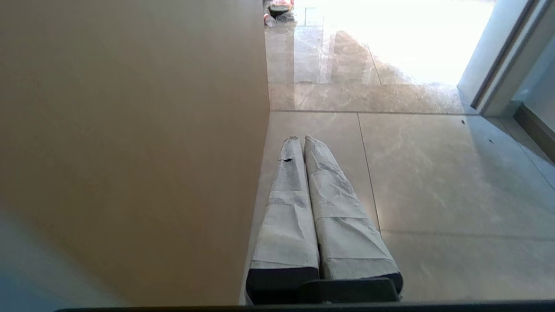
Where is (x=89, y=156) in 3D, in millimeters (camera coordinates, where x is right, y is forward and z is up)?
(-128, 192, 3)

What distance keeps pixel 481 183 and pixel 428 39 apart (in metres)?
1.266

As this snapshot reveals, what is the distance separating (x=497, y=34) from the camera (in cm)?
113.5

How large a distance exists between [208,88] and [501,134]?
49.81 inches

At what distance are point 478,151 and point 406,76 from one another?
1.976 feet

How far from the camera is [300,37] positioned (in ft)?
6.333

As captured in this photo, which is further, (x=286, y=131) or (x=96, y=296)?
(x=286, y=131)

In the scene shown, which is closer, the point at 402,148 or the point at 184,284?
the point at 184,284

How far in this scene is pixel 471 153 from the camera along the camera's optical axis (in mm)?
1095

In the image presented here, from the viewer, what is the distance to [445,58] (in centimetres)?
165.5

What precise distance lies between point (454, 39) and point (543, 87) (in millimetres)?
896

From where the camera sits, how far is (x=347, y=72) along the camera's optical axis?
5.142ft

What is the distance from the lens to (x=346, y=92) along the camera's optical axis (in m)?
1.430

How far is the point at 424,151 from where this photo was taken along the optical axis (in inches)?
43.74

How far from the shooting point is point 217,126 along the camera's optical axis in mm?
495

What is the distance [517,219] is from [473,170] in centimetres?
21.6

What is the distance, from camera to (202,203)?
429 mm

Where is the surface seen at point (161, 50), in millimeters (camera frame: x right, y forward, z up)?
(-118, 287, 112)

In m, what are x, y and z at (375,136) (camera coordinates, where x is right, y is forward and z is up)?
(0.408, 1.179, 0.100)

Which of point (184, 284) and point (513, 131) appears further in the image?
point (513, 131)

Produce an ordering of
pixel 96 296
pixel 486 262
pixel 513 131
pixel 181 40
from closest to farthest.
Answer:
1. pixel 96 296
2. pixel 181 40
3. pixel 486 262
4. pixel 513 131

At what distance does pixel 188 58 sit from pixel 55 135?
0.224m

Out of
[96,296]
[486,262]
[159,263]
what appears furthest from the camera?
[486,262]
